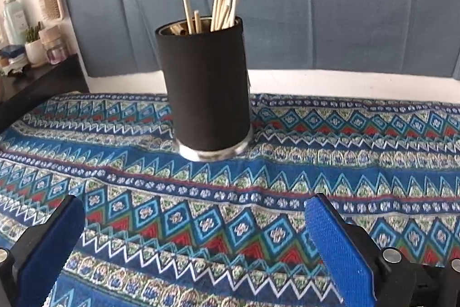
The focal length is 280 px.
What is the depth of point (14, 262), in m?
0.06
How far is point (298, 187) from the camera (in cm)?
29.5
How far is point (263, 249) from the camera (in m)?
0.24
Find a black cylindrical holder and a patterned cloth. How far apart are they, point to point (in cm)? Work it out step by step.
Black cylindrical holder: at (203, 67), depth ≈ 30.8 cm
Patterned cloth: at (195, 294), depth ≈ 20.8 cm
Gap across the image ≈ 20.8 cm
Depth gap = 30.8 − 20.8 = 10.0 cm
Distance = √(gap across the image² + depth gap²) = √(20.8² + 10.0²) = 23.1 cm
